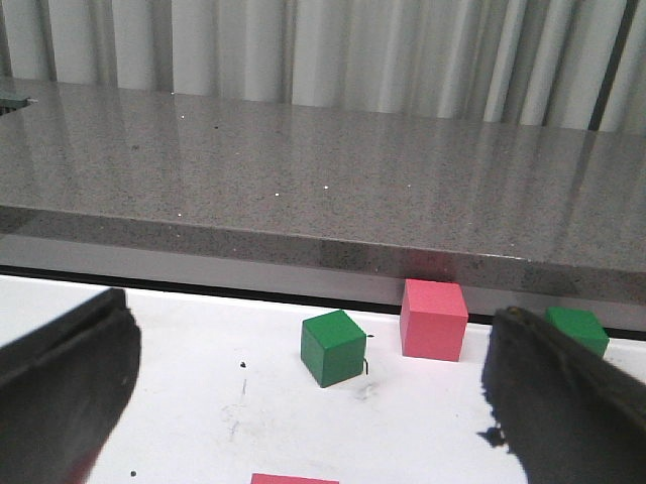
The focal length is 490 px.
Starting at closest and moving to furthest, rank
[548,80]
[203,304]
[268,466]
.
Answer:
1. [268,466]
2. [203,304]
3. [548,80]

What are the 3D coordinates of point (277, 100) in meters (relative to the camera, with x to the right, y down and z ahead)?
(-0.111, -0.284, 1.180)

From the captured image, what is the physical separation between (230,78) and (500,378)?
3.824 feet

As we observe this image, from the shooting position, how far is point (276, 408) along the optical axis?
461 mm

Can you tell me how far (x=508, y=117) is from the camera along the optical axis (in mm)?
1153

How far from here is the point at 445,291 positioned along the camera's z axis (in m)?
0.543

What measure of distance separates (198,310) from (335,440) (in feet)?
0.772

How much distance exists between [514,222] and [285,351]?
335 millimetres

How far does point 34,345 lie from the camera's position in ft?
0.235

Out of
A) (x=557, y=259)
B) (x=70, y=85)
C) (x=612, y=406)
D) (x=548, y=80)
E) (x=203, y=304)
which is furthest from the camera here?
(x=70, y=85)

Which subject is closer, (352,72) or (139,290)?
(139,290)

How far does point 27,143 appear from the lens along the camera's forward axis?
78.0 cm

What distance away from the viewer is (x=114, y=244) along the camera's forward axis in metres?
0.597

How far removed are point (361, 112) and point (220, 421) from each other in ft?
2.704

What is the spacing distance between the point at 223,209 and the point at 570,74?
34.32 inches

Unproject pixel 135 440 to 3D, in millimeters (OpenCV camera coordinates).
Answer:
(-159, 187, 422)

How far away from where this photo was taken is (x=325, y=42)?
108.5cm

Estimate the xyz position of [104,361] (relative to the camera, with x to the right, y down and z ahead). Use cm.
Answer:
(-3.7, 2.4, 8.5)

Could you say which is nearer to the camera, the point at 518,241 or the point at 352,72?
the point at 518,241

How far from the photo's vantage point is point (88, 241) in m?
0.599

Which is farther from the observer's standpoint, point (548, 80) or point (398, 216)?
point (548, 80)

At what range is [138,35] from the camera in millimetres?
1125

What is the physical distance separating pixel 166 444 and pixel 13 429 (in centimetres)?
40.1
